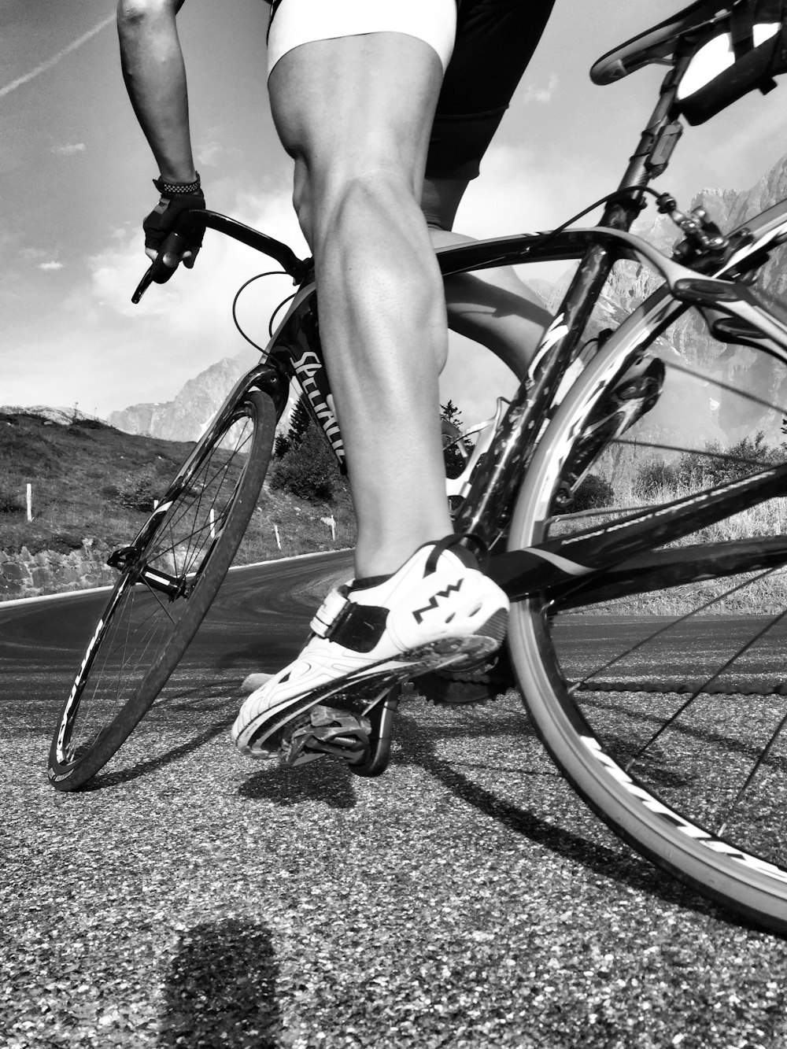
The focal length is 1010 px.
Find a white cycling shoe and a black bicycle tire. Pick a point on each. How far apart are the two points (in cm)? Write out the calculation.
White cycling shoe: at (381, 639), depth ~ 99.2 cm
Black bicycle tire: at (190, 617), depth ~ 137.1 cm
Gap across the image ~ 26.5 cm
Depth gap = 137.1 - 99.2 = 37.9 cm
Distance = sqrt(gap across the image**2 + depth gap**2) = sqrt(26.5**2 + 37.9**2) = 46.2 cm
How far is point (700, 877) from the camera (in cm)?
87.3
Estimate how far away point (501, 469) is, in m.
1.110
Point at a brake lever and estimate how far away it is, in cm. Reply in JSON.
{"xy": [160, 265], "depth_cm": 147.6}
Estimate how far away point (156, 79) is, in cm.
124.5
